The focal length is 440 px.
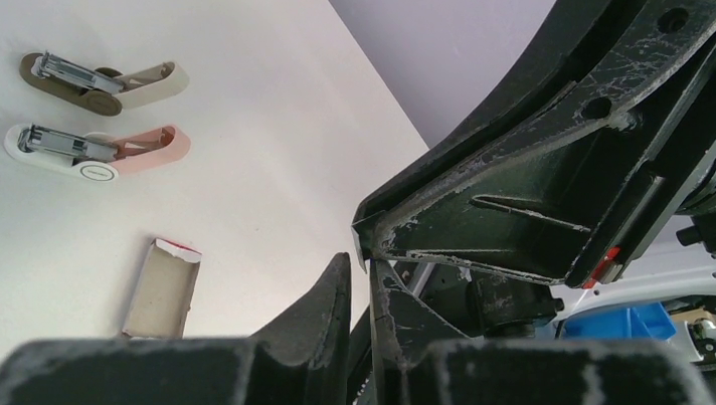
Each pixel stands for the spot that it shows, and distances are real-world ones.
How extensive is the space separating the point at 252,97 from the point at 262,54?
0.233ft

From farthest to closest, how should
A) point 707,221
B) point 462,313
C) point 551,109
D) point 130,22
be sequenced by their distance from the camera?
point 462,313 → point 130,22 → point 707,221 → point 551,109

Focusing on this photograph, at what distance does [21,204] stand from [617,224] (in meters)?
0.331

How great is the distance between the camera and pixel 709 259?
1.325 ft

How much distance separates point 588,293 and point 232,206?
1.127ft

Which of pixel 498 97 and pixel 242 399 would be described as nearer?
pixel 242 399

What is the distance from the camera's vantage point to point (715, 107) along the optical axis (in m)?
0.135

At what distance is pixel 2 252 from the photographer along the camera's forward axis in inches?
10.27

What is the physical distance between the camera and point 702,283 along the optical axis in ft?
1.321

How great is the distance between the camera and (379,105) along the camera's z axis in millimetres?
651

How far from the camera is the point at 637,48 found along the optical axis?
13.0 cm

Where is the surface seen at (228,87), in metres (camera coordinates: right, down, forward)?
(-0.131, -0.117, 0.446)

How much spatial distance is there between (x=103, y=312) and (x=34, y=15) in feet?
0.763

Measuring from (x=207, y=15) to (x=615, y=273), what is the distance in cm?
46.1

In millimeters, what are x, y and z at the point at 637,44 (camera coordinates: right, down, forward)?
(85, -48, 131)

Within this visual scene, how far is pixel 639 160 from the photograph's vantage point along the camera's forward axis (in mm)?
138

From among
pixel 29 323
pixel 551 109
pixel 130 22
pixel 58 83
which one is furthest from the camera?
pixel 130 22

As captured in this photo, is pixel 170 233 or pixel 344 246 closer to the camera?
pixel 170 233

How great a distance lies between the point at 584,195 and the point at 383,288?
8.8 cm

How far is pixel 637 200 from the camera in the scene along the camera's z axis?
0.468 ft

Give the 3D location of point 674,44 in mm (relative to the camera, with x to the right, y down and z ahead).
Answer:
(92, -46, 124)

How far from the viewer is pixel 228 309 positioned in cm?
34.9

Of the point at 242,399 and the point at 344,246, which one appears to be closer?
the point at 242,399
